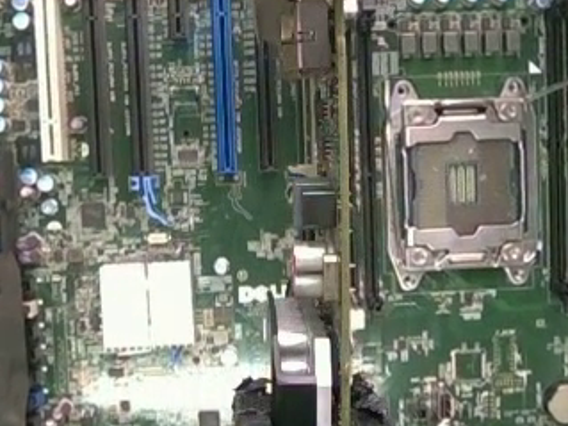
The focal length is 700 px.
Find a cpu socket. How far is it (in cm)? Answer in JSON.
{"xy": [462, 200], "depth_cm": 35.0}
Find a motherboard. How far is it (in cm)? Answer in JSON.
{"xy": [161, 136], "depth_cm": 34.6}
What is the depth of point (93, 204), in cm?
34.5
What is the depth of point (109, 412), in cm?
35.2
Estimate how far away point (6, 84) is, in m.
0.339
